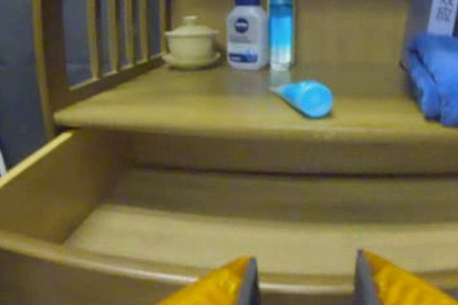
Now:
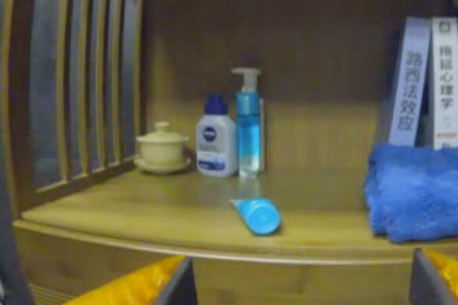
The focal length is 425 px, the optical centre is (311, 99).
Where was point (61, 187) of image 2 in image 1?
[92, 84]
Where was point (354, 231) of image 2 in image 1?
[405, 116]
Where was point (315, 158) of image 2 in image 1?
[345, 53]
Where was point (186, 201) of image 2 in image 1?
[223, 92]
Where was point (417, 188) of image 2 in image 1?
out of view
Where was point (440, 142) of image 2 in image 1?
out of view
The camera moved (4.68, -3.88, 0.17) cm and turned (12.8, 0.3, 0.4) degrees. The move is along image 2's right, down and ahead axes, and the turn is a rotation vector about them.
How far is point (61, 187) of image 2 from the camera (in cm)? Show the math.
Match in image 1: (92, 84)
Lens distortion: too large to triangulate
Estimated depth: about 45.5 cm
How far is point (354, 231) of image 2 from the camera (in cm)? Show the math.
Match in image 1: (405, 116)
Lens distortion: too large to triangulate
Estimated depth: about 39.0 cm
